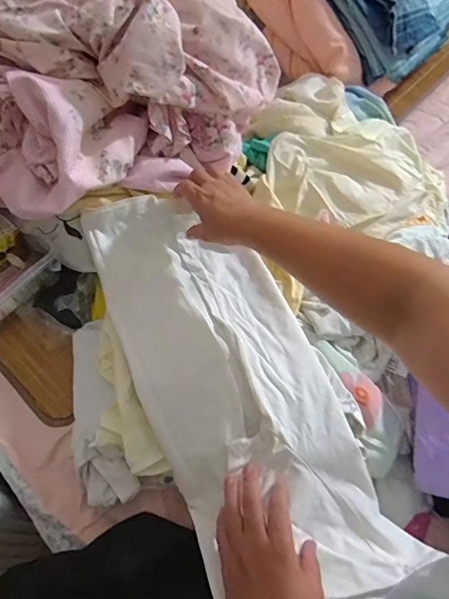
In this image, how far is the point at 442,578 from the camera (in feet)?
1.015

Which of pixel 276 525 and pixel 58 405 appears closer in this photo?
pixel 276 525

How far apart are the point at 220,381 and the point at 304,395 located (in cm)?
10.0

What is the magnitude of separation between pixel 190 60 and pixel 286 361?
0.384 meters

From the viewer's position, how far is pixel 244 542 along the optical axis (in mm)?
414

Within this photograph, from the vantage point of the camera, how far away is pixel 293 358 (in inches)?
20.77

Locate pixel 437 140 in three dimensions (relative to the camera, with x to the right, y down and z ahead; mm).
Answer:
(436, -331, 904)

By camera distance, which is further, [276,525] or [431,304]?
[276,525]

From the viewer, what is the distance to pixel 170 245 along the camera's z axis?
2.016 feet

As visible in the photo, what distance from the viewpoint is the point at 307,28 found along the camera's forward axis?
0.743 m

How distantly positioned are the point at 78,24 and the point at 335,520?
24.74 inches

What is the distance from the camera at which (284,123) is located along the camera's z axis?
28.95 inches

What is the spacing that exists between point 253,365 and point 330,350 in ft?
0.410

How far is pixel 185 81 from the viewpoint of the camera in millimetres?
511

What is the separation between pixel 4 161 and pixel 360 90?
598mm

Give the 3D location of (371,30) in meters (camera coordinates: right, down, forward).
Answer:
(0.248, -0.461, 0.730)

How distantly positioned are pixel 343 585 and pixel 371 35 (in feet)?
2.638

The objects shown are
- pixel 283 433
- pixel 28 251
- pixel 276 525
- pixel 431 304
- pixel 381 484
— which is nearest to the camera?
pixel 431 304

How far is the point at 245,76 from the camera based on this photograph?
55.6 centimetres

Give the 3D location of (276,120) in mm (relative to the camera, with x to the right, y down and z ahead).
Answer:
(89, -313, 738)

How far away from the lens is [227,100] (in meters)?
0.538

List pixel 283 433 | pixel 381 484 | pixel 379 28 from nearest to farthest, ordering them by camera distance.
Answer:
pixel 283 433 → pixel 381 484 → pixel 379 28

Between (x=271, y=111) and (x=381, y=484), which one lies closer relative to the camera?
(x=381, y=484)
